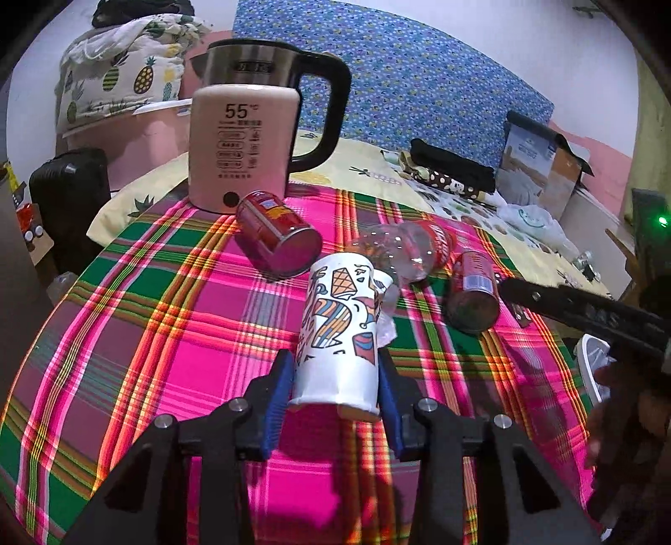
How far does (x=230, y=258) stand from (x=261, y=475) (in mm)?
182

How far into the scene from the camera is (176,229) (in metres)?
0.241

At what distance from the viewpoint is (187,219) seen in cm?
25.9

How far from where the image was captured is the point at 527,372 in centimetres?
19.4

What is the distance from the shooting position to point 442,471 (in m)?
0.048

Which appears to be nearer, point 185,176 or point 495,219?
point 185,176

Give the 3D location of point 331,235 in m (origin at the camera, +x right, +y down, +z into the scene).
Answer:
(0.000, -0.062, 0.295)

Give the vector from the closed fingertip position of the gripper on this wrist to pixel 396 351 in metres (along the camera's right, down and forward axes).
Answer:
(0.049, 0.013, 0.059)

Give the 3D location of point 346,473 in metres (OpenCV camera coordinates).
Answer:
(0.008, 0.101, 0.116)

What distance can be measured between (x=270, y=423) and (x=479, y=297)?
19.6 centimetres

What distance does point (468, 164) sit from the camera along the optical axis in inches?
37.47

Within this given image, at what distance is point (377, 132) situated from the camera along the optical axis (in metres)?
1.156

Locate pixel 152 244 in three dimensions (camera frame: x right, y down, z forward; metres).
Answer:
(-0.183, -0.045, 0.214)

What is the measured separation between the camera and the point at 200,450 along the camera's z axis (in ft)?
0.203

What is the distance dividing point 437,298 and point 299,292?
141 mm

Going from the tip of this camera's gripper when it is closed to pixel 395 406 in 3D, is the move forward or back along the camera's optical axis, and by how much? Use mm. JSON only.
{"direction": "back", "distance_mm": 52}

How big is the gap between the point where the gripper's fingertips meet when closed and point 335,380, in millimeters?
48

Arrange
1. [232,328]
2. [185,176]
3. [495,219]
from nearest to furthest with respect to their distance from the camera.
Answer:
[232,328] → [185,176] → [495,219]

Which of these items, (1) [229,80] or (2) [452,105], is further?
(2) [452,105]

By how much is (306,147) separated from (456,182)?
25.54 inches

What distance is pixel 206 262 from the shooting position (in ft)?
0.700

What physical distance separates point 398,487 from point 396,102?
4.741 ft

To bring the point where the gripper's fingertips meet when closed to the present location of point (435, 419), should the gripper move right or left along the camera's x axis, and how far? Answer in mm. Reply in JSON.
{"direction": "right", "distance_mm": 33}

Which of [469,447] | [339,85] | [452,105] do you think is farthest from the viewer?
[452,105]

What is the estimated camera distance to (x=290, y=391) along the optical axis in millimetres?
97

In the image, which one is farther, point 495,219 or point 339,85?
point 495,219

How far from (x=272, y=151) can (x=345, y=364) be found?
26.9cm
